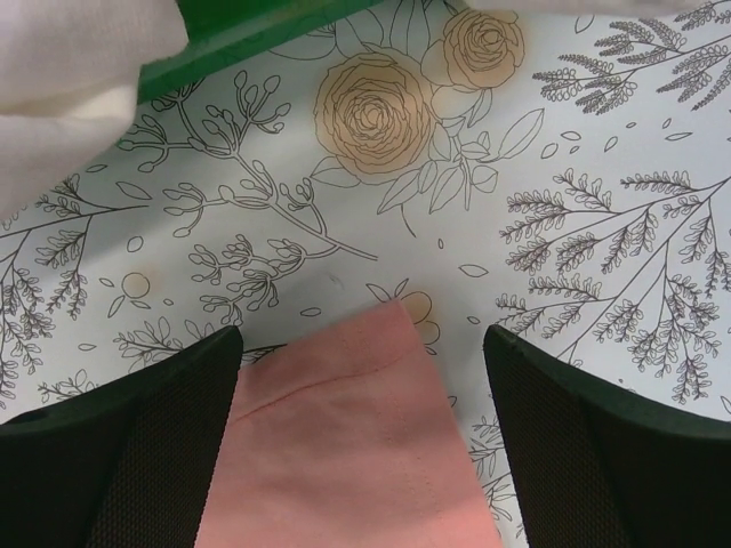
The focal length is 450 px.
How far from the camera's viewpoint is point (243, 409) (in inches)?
6.22

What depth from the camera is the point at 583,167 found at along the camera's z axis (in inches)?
5.95

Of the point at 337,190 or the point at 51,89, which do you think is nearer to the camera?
the point at 51,89

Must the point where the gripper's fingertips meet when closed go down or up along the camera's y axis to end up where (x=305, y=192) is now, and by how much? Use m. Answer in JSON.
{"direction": "up", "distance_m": 0.048}

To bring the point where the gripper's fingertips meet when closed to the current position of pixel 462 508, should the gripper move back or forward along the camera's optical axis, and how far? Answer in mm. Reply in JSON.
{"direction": "forward", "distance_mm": 20}

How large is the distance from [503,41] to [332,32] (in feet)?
0.179

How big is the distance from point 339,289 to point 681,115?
13.0cm

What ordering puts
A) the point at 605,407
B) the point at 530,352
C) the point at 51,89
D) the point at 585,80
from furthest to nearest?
the point at 585,80 → the point at 530,352 → the point at 605,407 → the point at 51,89

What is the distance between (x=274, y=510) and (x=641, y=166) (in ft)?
0.588

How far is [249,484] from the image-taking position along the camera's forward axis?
6.40 inches

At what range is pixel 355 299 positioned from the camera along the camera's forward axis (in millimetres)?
154

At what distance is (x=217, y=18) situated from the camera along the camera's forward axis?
0.102 meters

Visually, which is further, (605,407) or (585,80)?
(585,80)

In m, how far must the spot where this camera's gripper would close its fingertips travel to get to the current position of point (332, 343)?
0.012

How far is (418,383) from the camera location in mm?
160

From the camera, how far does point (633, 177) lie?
0.501ft

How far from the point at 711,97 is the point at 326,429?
0.574 ft

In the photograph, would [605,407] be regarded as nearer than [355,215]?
Yes

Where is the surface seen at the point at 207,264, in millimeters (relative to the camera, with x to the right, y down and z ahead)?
(-53, -5, 149)

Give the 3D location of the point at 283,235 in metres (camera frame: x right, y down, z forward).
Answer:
(-0.027, -0.014, 0.149)

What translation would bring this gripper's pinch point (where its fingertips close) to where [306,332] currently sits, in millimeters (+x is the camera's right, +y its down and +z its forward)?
(-19, -1, 6)

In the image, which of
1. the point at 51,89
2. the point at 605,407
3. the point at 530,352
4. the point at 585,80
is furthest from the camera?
the point at 585,80

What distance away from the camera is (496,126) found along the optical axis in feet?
0.484

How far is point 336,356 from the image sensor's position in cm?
15.7

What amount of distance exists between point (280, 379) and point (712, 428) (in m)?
0.122

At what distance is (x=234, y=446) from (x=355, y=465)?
0.044 m

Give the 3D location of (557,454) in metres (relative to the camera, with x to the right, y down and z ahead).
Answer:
(0.040, 0.037, 0.094)
